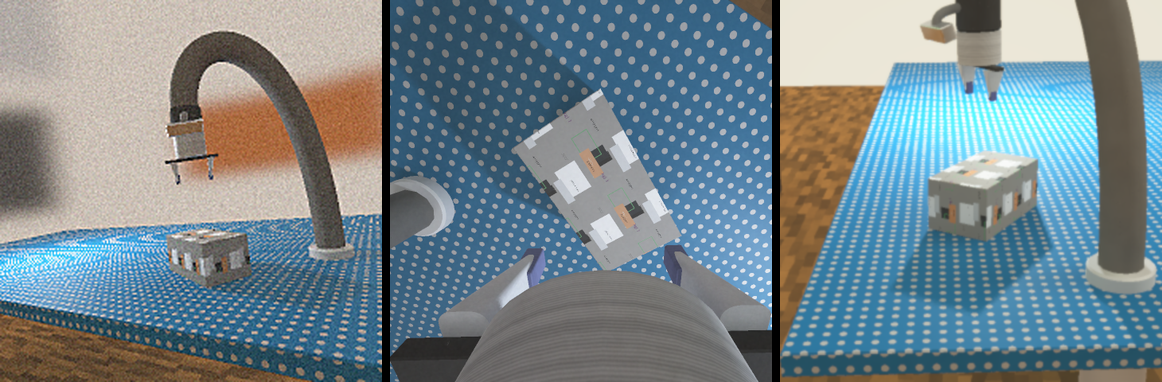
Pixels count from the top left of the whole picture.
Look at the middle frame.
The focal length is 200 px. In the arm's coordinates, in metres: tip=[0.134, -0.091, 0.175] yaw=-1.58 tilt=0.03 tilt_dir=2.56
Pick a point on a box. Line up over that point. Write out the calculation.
Box: pixel (598, 183)
Where the gripper would land: (605, 188)
Error right in the picture ≈ -0.006 m
Error up in the picture ≈ 0.005 m
Picture right, in the arm's axes = (cos(yaw), sin(yaw)) = (cos(-1.58), sin(-1.58)) = (-0.009, -1.000)
Picture up, in the arm's axes = (-sin(yaw), cos(yaw)) = (1.000, -0.009)
Move = error right × picture right + error up × picture up = -0.006 × (-0.009, -1.000) + 0.005 × (1.000, -0.009) = (0.005, 0.006) m
Goal = tip + move = (0.134, -0.091) + (0.005, 0.006) = (0.139, -0.085) m
Length of the move = √(0.005² + 0.006²) = 0.008 m
Lined up before moving (within 0.02 m)? 0.008 < 0.02, so yes
